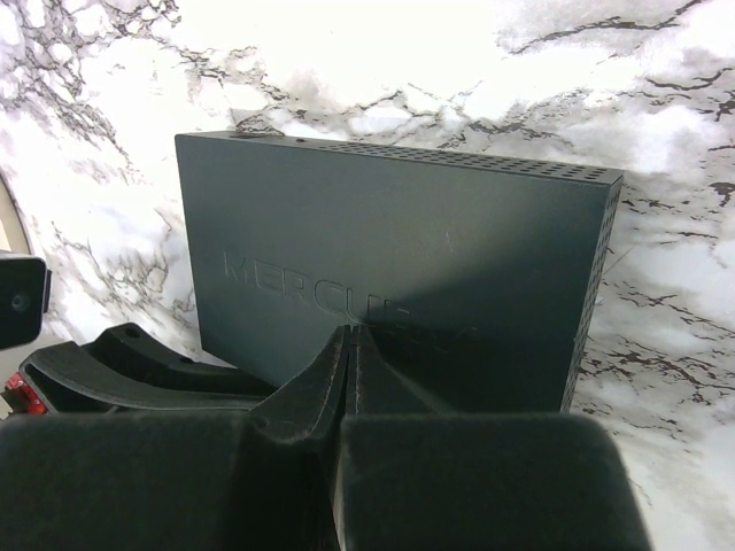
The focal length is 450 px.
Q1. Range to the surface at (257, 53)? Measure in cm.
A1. 17.3

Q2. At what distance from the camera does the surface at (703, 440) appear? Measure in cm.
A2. 12.5

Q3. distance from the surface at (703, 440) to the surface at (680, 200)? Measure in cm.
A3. 6.8

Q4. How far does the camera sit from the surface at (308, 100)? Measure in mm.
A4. 166

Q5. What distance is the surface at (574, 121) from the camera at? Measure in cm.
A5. 11.9

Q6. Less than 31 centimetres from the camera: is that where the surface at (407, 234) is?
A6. Yes.

